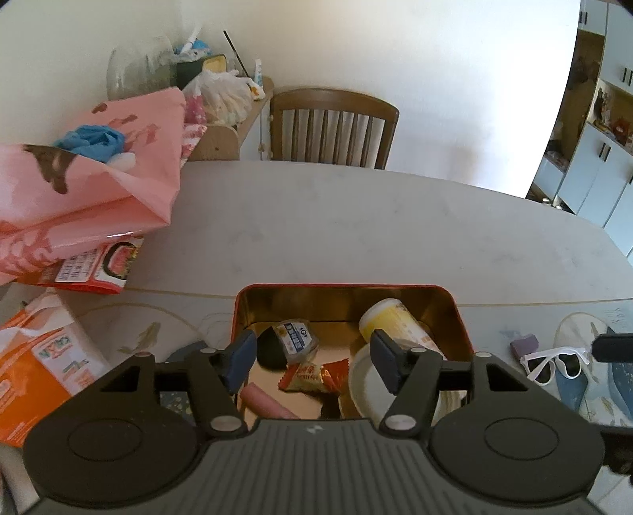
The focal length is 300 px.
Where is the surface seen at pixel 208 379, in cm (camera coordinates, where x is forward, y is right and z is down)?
(7.9, -3.2, 3.6)

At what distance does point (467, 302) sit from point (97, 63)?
73.3 cm

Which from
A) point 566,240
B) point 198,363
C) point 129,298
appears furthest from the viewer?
point 566,240

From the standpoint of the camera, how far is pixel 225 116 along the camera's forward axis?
545 millimetres

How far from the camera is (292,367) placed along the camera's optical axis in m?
0.229

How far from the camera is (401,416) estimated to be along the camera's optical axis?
0.060 meters

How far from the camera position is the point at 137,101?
1.195 ft

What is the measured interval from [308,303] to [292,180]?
0.281 metres

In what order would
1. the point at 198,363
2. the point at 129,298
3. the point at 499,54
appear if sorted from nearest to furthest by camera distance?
the point at 198,363 → the point at 129,298 → the point at 499,54

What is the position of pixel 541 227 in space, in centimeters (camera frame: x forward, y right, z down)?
(46.4, 44.7, -6.2)

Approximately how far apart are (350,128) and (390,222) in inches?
28.93

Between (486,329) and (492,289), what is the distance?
7.1cm

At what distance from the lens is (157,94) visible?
1.220ft

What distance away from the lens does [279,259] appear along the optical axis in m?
0.343

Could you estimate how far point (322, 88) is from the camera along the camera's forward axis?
96.3 cm

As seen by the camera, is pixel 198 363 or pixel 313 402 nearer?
pixel 198 363

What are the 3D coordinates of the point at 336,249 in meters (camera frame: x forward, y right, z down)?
(0.364, 0.025, -0.010)

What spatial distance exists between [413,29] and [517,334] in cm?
104.0

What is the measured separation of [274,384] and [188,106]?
1.710 feet

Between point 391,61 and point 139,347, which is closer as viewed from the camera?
point 139,347

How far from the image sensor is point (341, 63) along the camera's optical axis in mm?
896

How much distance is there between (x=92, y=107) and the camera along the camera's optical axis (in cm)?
37.9

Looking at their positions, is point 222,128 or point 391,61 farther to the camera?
point 391,61
